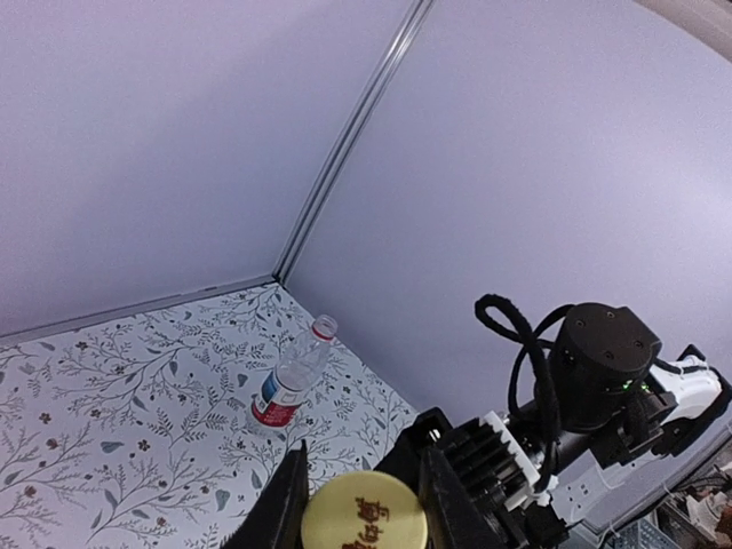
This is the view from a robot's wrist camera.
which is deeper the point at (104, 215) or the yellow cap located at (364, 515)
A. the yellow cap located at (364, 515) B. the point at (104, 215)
B.
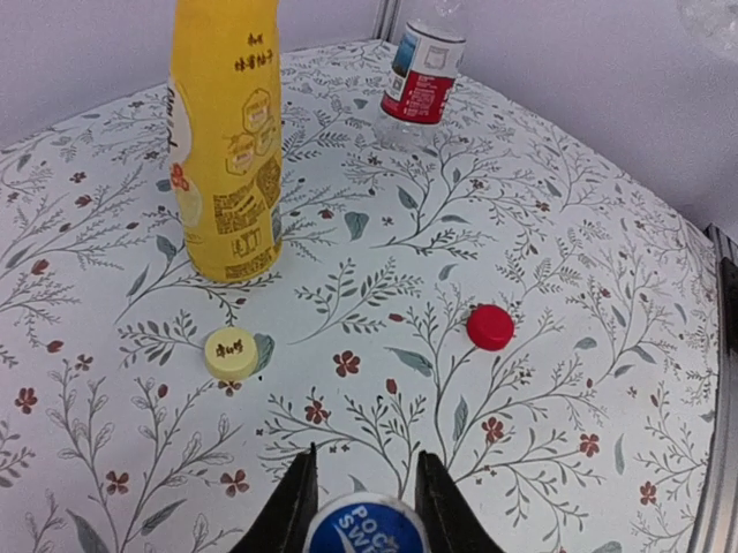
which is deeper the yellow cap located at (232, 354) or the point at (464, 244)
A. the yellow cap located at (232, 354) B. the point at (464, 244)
B.
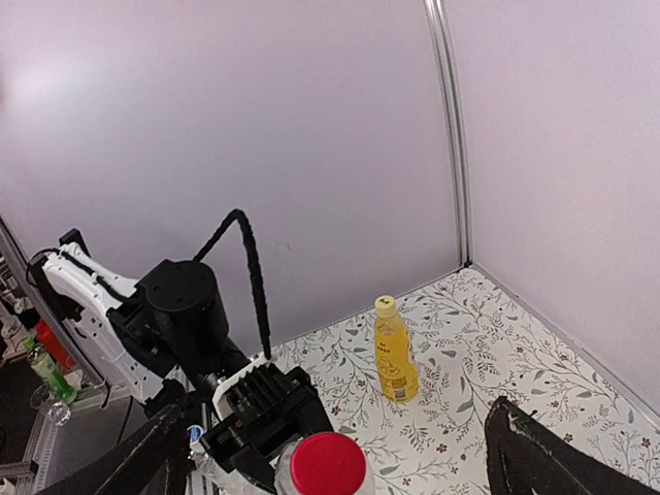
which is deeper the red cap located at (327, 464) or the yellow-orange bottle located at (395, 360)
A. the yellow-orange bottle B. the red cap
A.
